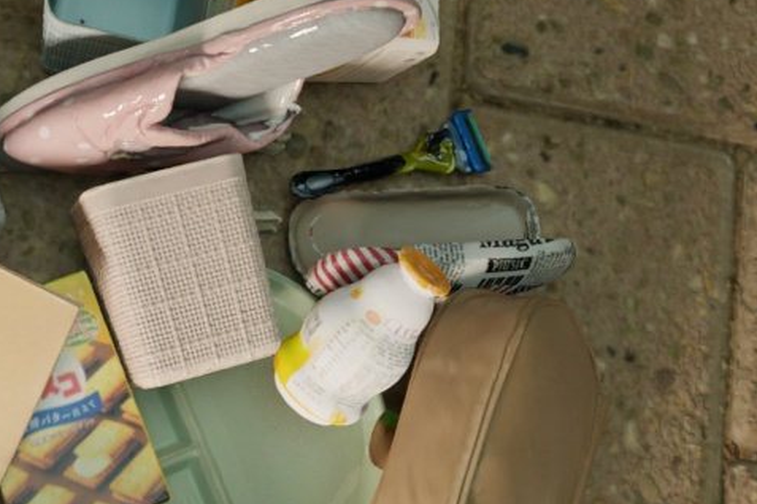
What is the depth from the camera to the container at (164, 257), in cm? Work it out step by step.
Edges: (155, 171), (206, 374)
Real size across the view ≈ 11.7 cm
Size in the image = √((206 - 155)² + (374 - 171)²) = 209 px
Focal length ≈ 1460 px
Depth = focal length × real size / size in the image = 1460 × 11.7 / 209 = 81.7 cm
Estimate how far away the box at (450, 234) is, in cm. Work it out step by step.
Edges: (288, 249), (574, 243)
Real size across the view ≈ 17.0 cm
Size in the image = √((574 - 288)² + (249 - 243)²) = 286 px
Depth = focal length × real size / size in the image = 1460 × 17.0 / 286 = 86.8 cm
